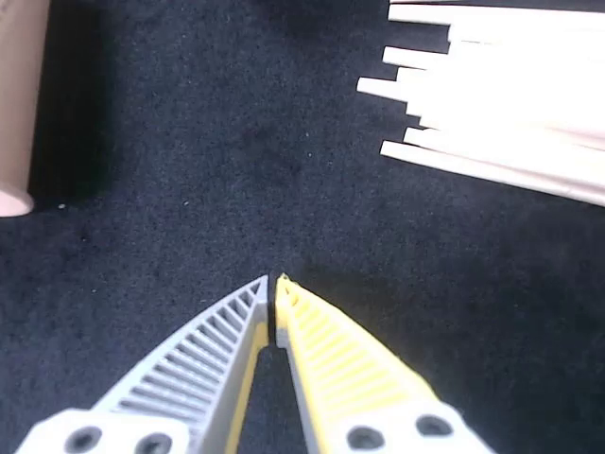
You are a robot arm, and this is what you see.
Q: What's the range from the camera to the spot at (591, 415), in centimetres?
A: 13 centimetres
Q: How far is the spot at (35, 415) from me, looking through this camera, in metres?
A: 0.14 metres
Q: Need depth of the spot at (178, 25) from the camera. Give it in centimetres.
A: 15 centimetres
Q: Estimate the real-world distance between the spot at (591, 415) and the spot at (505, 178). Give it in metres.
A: 0.07 metres
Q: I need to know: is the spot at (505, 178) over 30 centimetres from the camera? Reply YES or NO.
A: NO
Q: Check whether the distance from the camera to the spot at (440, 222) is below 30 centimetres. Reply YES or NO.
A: YES
